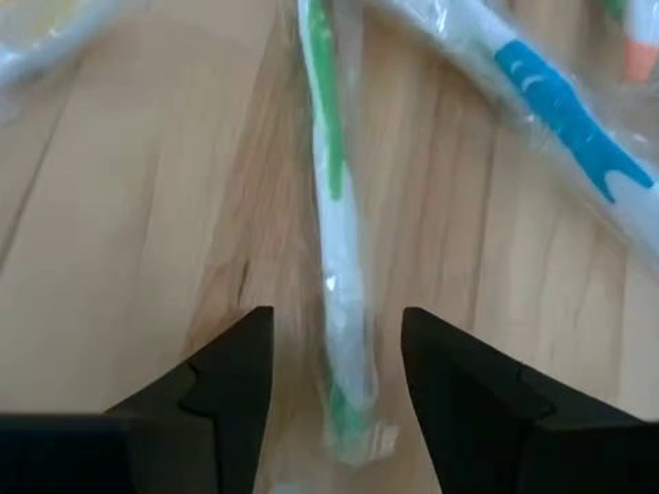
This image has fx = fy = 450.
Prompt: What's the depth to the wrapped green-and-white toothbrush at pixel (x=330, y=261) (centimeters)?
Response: 11.5

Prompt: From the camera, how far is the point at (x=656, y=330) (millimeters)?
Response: 149

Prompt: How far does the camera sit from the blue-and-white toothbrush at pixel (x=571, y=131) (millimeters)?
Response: 132

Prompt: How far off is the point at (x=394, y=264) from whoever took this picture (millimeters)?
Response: 124

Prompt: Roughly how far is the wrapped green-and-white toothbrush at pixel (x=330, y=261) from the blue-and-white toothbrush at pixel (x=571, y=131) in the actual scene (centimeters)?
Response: 8.0

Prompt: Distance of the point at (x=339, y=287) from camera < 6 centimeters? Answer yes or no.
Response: no

